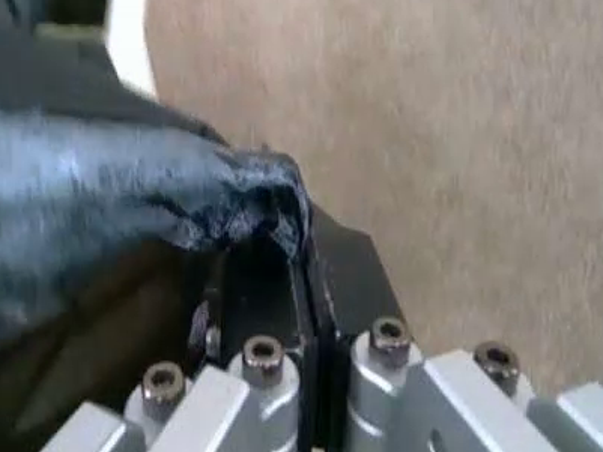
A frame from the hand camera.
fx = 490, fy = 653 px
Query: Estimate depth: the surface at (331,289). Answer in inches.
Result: 4.1 in
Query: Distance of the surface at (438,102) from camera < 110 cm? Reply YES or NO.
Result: YES
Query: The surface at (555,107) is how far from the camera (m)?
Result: 0.462 m
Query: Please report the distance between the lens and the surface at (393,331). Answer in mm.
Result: 96 mm
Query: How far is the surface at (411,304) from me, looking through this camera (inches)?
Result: 16.1 in
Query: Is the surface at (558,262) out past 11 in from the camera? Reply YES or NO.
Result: YES
